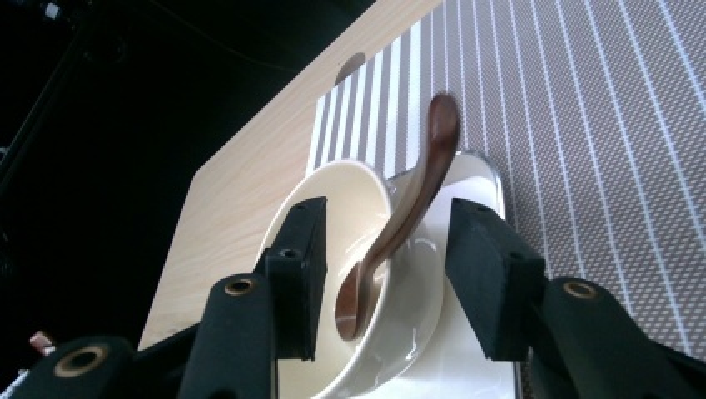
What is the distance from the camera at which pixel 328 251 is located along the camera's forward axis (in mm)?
235

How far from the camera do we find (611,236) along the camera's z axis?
14.4cm

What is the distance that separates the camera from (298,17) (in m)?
1.504

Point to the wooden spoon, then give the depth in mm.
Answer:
(400, 221), 99 mm

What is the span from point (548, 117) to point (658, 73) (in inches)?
1.77

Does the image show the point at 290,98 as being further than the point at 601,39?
Yes

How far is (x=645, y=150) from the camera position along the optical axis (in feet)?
0.478

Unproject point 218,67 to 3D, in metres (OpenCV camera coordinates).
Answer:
(-0.558, -0.552, 1.507)

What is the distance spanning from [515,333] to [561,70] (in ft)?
0.542

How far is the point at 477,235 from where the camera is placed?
0.281ft

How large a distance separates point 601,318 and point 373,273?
95 mm

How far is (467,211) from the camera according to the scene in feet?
0.306

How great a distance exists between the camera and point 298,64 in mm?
1612

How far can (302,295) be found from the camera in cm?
7.7

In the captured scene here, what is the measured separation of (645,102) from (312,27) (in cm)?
158.4

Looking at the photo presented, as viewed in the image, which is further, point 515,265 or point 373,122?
point 373,122

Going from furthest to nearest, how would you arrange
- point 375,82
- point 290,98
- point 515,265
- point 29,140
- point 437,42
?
point 29,140 > point 290,98 > point 375,82 > point 437,42 > point 515,265

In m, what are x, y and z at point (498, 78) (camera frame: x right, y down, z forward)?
(0.089, -0.073, 0.220)
